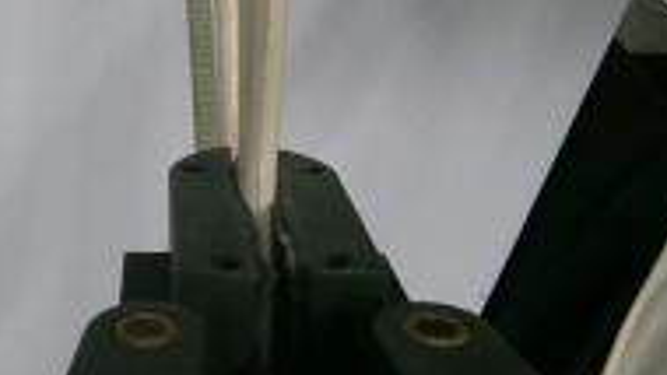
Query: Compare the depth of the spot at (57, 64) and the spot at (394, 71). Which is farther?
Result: the spot at (394, 71)
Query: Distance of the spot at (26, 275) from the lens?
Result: 7.7 inches
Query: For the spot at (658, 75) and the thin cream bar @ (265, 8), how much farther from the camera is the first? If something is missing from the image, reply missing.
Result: 14.1 inches
